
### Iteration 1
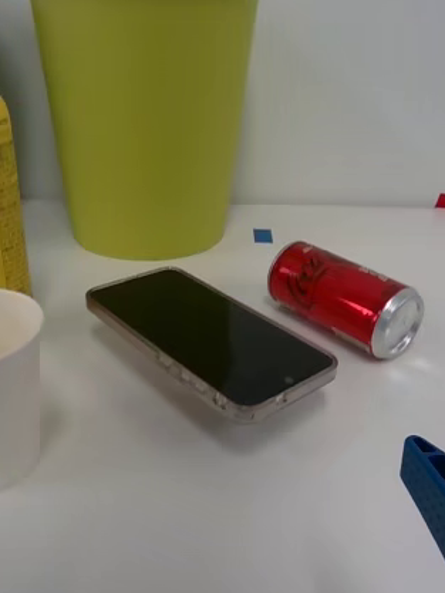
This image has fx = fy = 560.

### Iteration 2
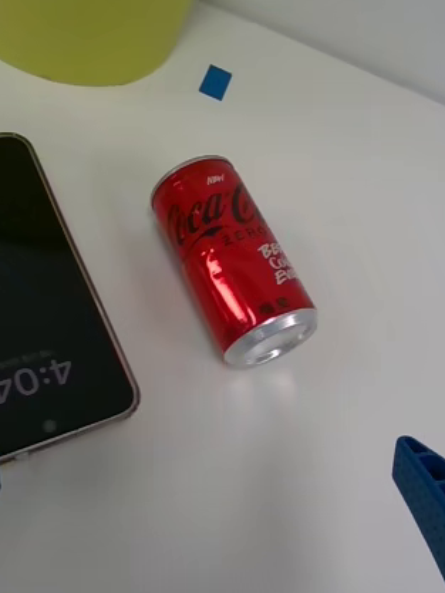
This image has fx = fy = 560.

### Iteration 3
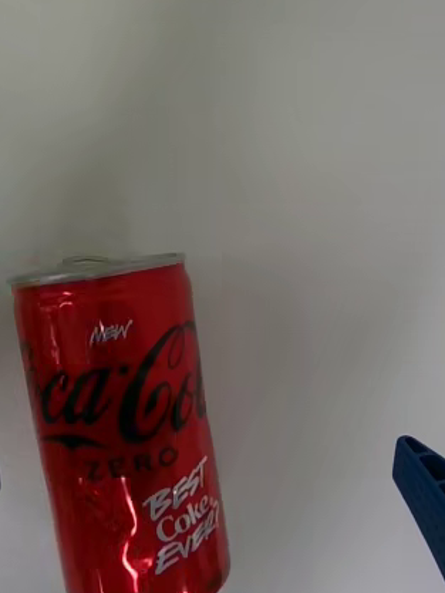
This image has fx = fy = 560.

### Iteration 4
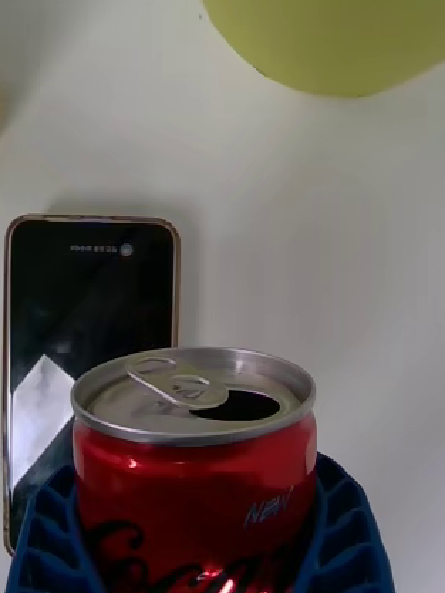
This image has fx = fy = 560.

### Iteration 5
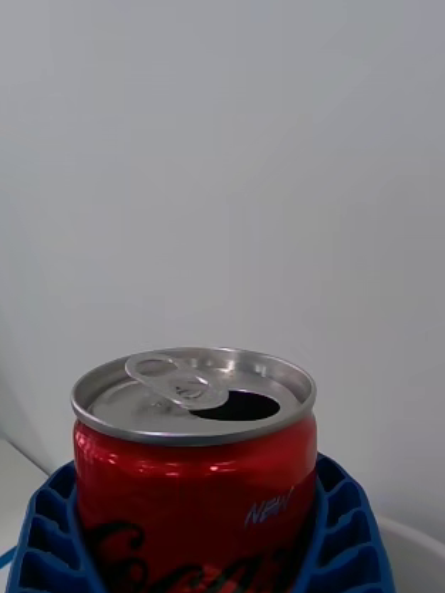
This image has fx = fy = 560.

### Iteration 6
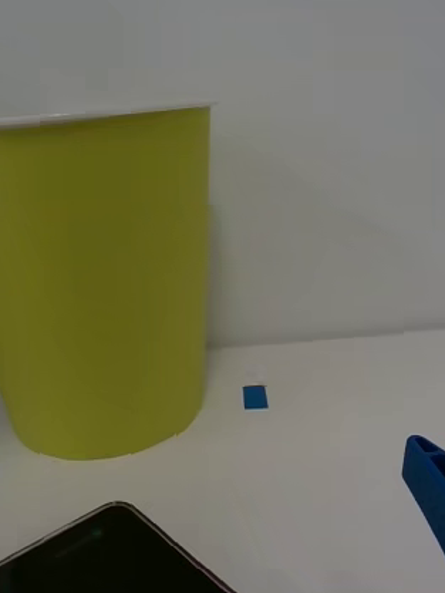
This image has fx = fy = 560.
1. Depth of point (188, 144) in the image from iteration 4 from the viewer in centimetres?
~29.4 cm.
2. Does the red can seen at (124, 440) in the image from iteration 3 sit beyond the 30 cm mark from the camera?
No.
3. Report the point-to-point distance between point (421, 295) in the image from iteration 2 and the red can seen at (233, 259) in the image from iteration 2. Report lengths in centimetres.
~16.5 cm.
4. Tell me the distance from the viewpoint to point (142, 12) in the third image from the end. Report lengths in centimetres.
~28.9 cm.
